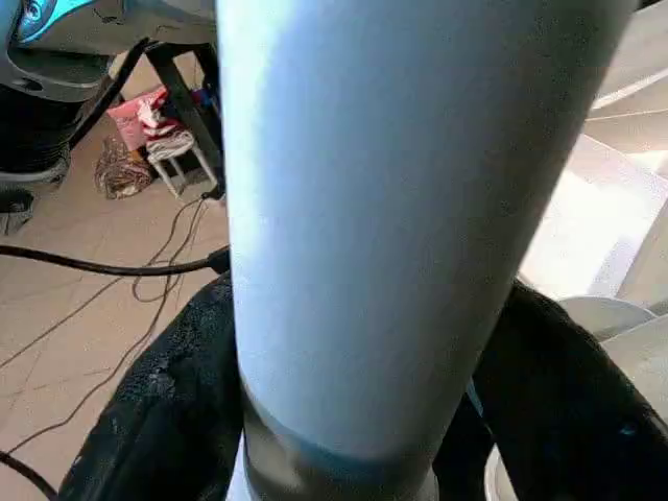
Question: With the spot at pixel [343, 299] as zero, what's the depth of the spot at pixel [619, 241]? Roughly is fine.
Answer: The spot at pixel [619, 241] is farther by 21 centimetres.

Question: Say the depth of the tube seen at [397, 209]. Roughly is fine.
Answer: That's 5 centimetres.

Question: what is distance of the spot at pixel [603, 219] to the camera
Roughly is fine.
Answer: 28 centimetres or so.

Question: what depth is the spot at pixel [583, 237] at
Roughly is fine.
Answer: Depth: 27 centimetres.

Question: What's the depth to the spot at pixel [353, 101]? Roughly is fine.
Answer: The spot at pixel [353, 101] sits about 4 centimetres away.

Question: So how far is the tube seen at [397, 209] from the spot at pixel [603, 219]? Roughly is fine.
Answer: 29 centimetres

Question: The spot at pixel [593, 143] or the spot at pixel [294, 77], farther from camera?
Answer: The spot at pixel [593, 143] is deeper.

